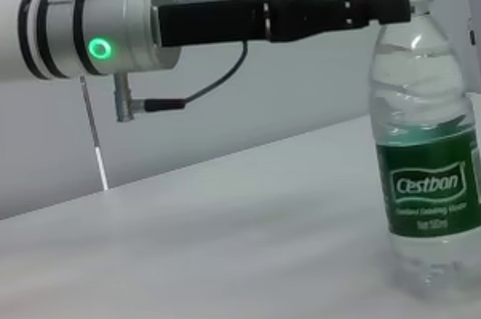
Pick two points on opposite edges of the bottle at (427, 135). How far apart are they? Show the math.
Real span ≈ 5.6 cm
Opposite edges: (378, 143), (474, 128)
Span in pixels = sqrt((474 - 378)^2 + (143 - 128)^2) = 97 px
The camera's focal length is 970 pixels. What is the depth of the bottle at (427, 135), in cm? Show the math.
Depth = focal length * real span / span in pixels = 970 * 5.6 / 97 = 56.0 cm
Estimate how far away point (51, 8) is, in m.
0.59
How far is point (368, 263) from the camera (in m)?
0.63
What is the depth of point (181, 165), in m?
0.95
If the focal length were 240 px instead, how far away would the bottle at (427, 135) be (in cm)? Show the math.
Depth = focal length * real span / span in pixels = 240 * 5.6 / 97 = 13.9 cm
